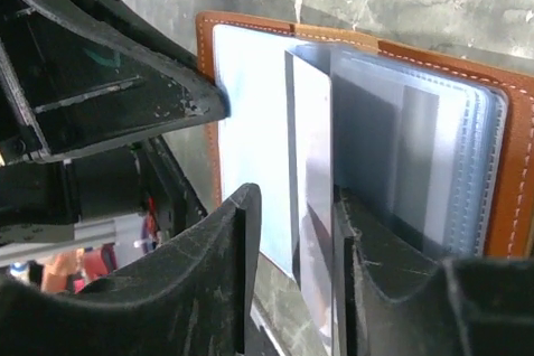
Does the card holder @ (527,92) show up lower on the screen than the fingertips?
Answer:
No.
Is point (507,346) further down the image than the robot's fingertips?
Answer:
Yes.
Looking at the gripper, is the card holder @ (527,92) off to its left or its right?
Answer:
Right.
